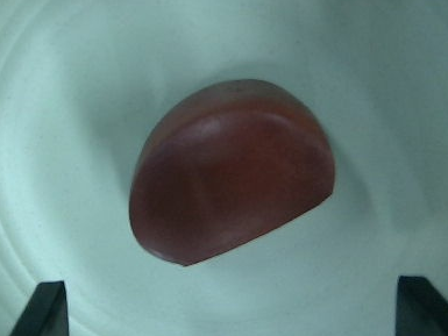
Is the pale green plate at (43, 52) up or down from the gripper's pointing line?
up
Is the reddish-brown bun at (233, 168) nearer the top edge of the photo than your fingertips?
yes
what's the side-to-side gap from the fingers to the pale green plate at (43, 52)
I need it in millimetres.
left: 61 millimetres
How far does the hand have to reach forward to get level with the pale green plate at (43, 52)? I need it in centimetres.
about 3.0 centimetres
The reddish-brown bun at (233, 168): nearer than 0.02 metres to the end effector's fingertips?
no
